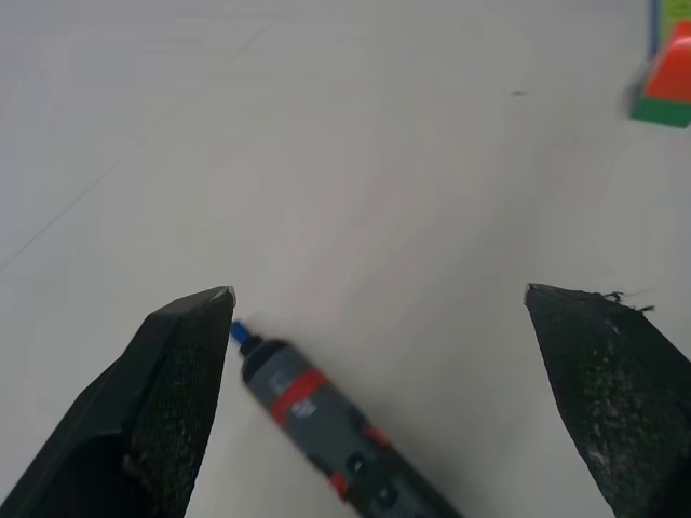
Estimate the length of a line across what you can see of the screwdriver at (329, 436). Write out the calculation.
Physical span ~ 2.9 cm
Edges: (307, 458), (357, 409)
Span in the image = sqrt((357 - 307)**2 + (458 - 409)**2) = 70 px
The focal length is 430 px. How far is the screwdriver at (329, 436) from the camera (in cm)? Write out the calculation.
Distance from the camera = focal length * physical span / span in the image = 430 * 2.9 / 70 = 17.8 cm
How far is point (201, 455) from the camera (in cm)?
8.0
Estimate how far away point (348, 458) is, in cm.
17.3
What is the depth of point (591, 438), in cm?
7.7
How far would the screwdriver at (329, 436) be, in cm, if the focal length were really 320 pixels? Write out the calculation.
Distance from the camera = focal length * physical span / span in the image = 320 * 2.9 / 70 = 13.3 cm
